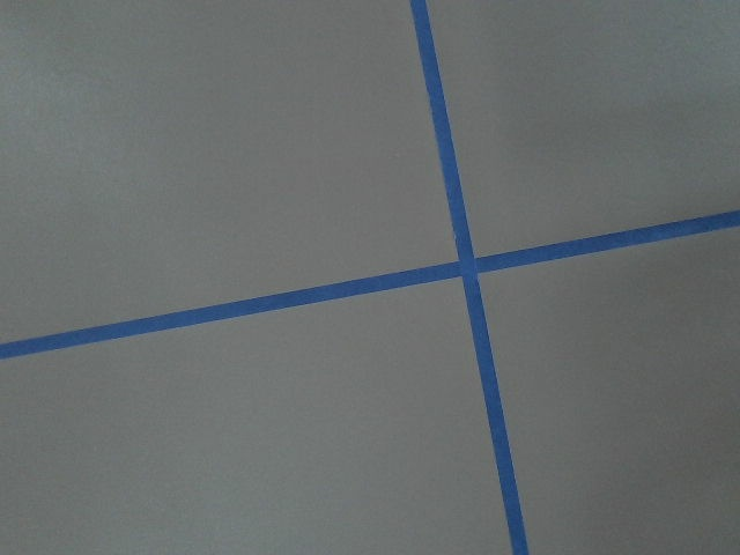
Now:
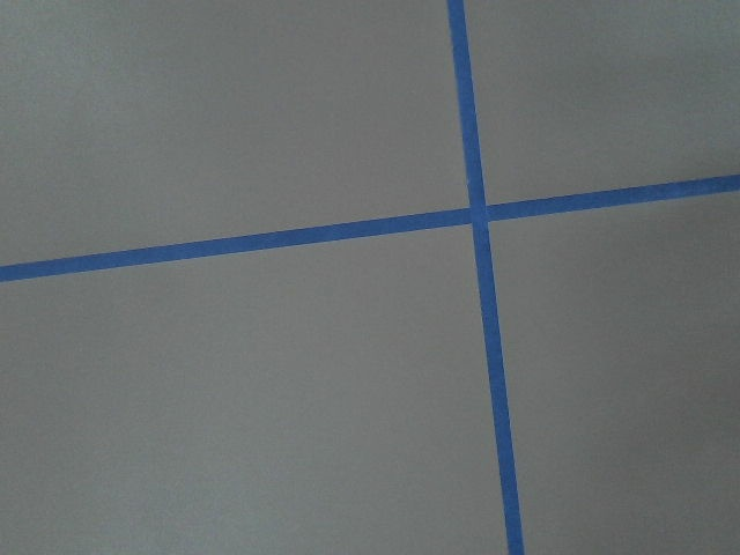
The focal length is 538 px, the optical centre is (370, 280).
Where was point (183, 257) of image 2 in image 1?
[183, 325]
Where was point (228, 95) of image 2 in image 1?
[220, 167]
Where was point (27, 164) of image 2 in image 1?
[30, 244]
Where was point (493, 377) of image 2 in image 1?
[493, 426]
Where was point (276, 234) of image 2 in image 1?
[273, 297]
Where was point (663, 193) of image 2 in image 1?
[645, 236]
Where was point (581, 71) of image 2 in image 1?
[556, 125]
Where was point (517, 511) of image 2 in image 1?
out of view
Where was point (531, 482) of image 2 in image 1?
[539, 531]
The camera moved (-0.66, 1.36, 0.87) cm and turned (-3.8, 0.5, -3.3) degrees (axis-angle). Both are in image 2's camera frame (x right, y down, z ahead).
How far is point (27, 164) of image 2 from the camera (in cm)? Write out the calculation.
Match in image 1: (30, 244)
Lens distortion: small
Without the rotation = (30, 244) rotated by (3.8, -0.5, 3.3) degrees = (24, 188)
Disparity in y = 188 − 164 = 24 px
Pixels from centre = 188 − 280 = -92 px
Depth = (focal length × move down − pixels from centre × move ahead) ÷ disparity = (538 × 1.36 − (-92) × 0.87) ÷ 24 = (731.68 − (-80.04)) ÷ 24 = 811.72 ÷ 24 = 33.8 cm
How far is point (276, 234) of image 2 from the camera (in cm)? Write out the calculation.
Match in image 1: (273, 297)
Lens distortion: small
Without the rotation = (273, 297) rotated by (3.8, -0.5, 3.3) degrees = (268, 256)
Disparity in y = 256 − 234 = 22 px
Pixels from centre = 256 − 280 = -24 px
Depth = (focal length × move down − pixels from centre × move ahead) ÷ disparity = (538 × 1.36 − (-24) × 0.87) ÷ 22 = (731.68 − (-20.88)) ÷ 22 = 752.56 ÷ 22 = 34.2 cm
